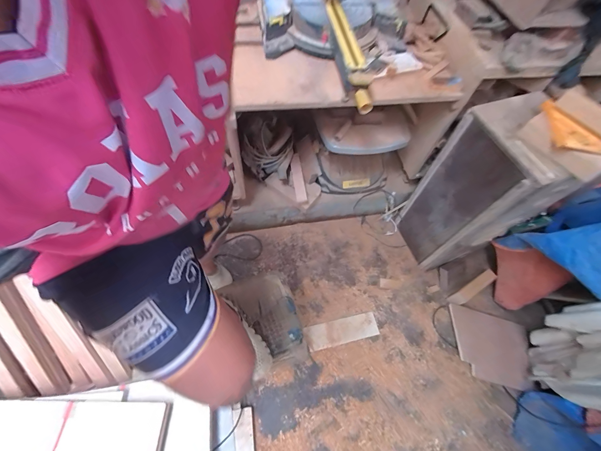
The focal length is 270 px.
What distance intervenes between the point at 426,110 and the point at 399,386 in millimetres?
1172

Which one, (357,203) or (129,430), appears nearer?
(129,430)

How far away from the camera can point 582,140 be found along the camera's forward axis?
28.88 inches

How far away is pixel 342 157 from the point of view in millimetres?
1318

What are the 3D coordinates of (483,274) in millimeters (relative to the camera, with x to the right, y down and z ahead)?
(890, 238, 1321)

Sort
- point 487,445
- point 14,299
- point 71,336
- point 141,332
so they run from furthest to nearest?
point 487,445 > point 71,336 > point 14,299 > point 141,332

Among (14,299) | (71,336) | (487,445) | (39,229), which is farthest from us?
(487,445)

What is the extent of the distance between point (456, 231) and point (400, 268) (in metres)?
0.412

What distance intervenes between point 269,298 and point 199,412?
1.887ft

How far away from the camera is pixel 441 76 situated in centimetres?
98.3

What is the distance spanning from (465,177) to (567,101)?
32.8cm

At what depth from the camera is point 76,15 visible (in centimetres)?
13.2

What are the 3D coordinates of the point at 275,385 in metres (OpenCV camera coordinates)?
(-0.108, 0.684, 1.161)

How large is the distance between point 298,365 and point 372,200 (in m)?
0.890

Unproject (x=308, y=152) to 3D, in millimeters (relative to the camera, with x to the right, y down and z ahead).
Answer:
(42, -362, 1355)

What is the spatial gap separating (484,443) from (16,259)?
5.136 feet

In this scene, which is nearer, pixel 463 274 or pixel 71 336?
pixel 71 336

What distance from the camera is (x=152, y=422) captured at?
3.604ft

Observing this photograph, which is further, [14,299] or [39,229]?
[14,299]

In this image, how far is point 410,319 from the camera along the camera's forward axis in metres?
1.290

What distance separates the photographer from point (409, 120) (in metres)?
1.238

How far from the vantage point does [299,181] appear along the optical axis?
1.306 metres

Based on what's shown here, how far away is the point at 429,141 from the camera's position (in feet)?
3.842
